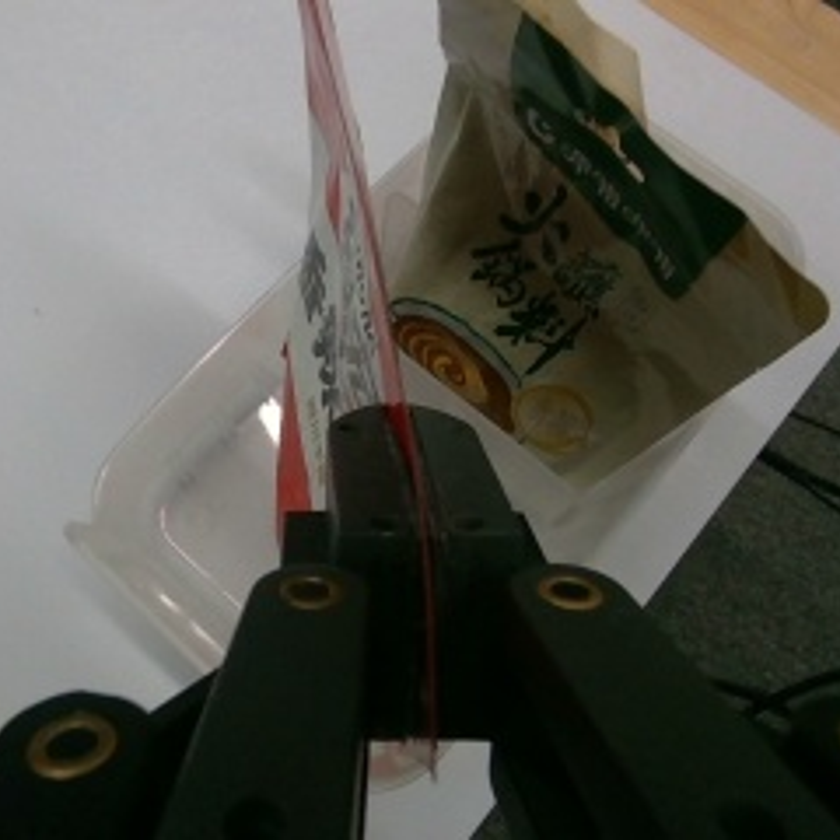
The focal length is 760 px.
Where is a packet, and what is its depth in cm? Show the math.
Position in the image: (600, 295)
Opposite edges: (441, 104), (688, 418)
Size in pixels = sqrt((688 - 441)^2 + (418 - 104)^2) = 400 px
Real size ≈ 12.5 cm
Distance = focal length * real size / size in pixels = 760 * 12.5 / 400 = 23.8 cm
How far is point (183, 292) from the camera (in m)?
0.34
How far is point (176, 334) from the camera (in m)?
0.34
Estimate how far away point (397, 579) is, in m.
0.08
